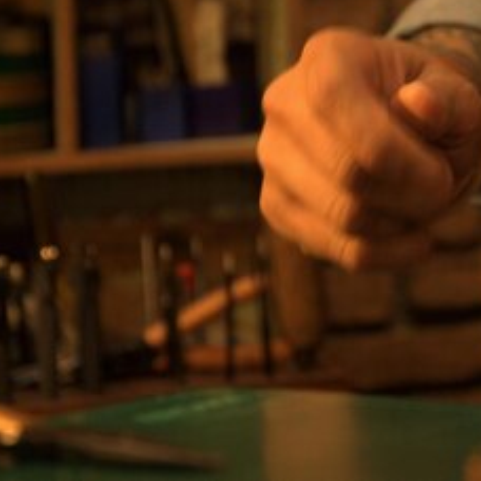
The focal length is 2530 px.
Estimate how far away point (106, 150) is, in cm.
220.5
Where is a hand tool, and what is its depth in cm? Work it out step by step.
Location: (47, 319)
Opposite edges: (45, 245), (49, 397)
Size in the image = sqrt((49 - 45)^2 + (397 - 245)^2) = 152 px
Real size: about 12.5 cm
Distance = focal length * real size / size in the image = 2530 * 12.5 / 152 = 208.1 cm
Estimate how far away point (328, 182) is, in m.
1.19
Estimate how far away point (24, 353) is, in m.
2.15
